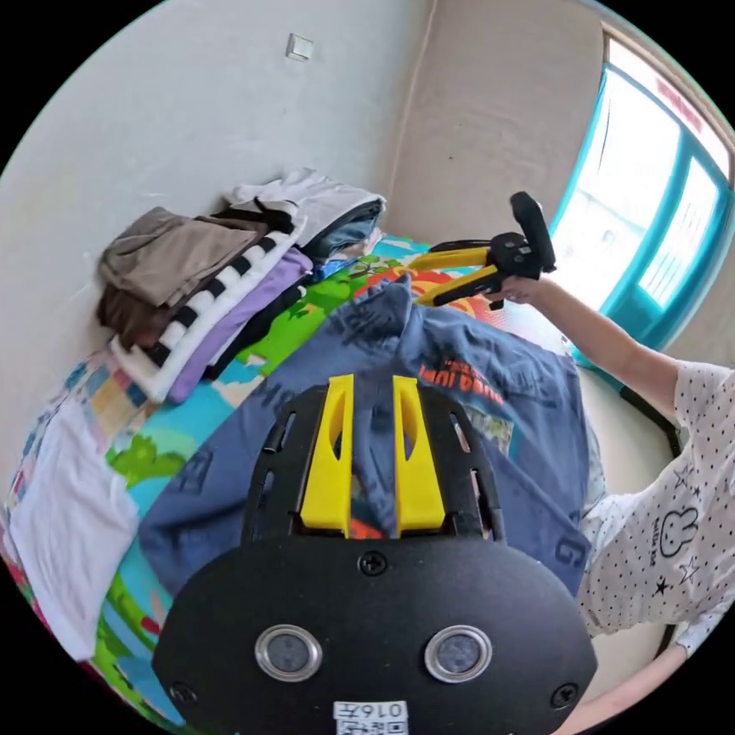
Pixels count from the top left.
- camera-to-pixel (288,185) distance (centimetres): 55.3
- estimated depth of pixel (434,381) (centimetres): 38.8
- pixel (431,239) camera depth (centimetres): 146.3
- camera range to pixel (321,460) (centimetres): 7.8
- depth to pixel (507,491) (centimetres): 25.9
